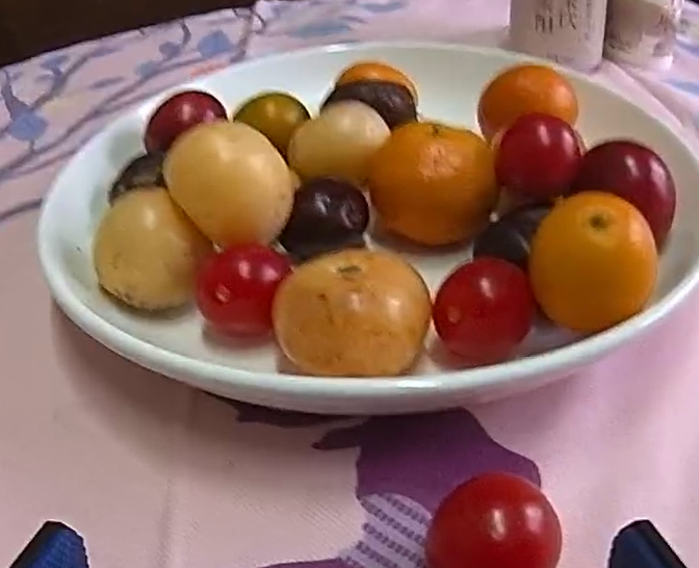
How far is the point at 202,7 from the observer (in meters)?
1.026

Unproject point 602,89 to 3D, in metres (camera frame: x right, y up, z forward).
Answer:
(0.121, 0.096, 0.283)

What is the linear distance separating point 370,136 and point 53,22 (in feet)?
3.257

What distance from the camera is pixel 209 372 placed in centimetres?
14.7

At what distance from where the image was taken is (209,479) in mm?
166

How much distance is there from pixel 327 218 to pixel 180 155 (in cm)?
5.4

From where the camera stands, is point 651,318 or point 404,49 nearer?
point 651,318

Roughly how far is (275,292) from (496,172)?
0.087 m

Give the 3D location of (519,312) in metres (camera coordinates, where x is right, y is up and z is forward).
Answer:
(0.046, -0.007, 0.169)

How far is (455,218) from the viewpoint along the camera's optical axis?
0.703 feet

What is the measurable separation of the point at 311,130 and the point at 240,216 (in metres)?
0.069

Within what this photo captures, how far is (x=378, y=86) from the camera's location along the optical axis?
0.262 m

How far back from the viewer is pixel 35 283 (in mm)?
241

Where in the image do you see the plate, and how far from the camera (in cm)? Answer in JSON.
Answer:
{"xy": [610, 347], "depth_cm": 14.6}

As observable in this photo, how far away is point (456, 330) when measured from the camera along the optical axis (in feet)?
0.560

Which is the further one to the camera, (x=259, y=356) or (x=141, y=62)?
(x=141, y=62)

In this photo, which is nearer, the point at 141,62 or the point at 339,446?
the point at 339,446

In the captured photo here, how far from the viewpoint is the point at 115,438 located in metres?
0.178
